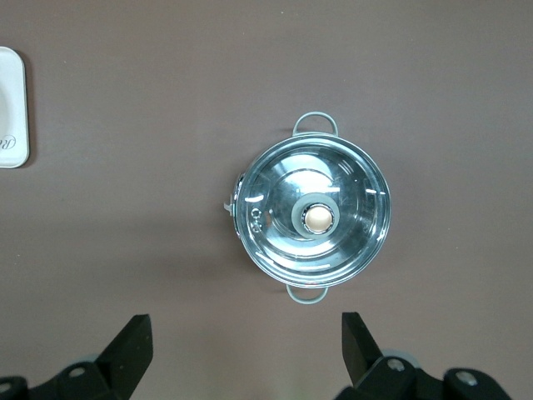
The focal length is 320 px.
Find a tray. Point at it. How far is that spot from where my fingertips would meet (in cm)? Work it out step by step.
Where the fingertips would meet: at (247, 318), depth ~ 16.4 cm
Tray: at (10, 109), depth ~ 60.4 cm
Ahead = object depth - fingertip depth = 60.4 - 16.4 = 44.0 cm
Right of the fingertips ~ -47.7 cm
Down from the fingertips ~ -23.3 cm
Total distance = sqrt(ahead**2 + right**2 + down**2) = sqrt(44.0**2 + (-47.7)**2 + (-23.3)**2) = 69.0 cm
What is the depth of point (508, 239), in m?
0.64
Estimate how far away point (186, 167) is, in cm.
62.4
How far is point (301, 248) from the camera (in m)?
0.58
